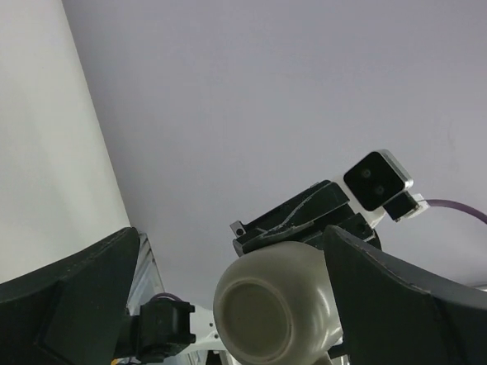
> How far away from the fingertips is the beige cup @ (275, 309)?
(1) 7cm
(2) 4cm
2
